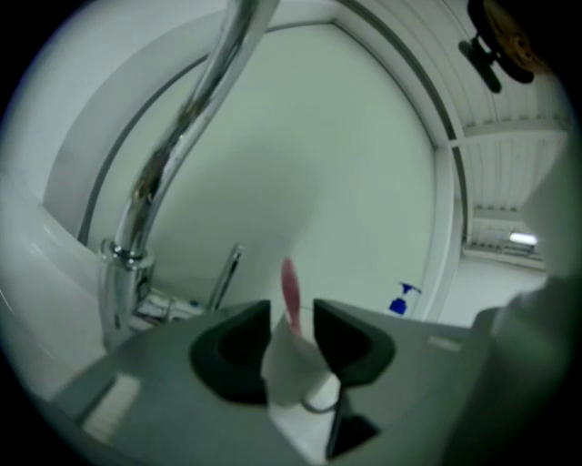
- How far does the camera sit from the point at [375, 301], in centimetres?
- 18.0 cm from the camera.
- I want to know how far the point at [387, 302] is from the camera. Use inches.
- It's 7.5 in away.
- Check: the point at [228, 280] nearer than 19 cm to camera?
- yes
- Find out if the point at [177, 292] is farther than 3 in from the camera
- yes
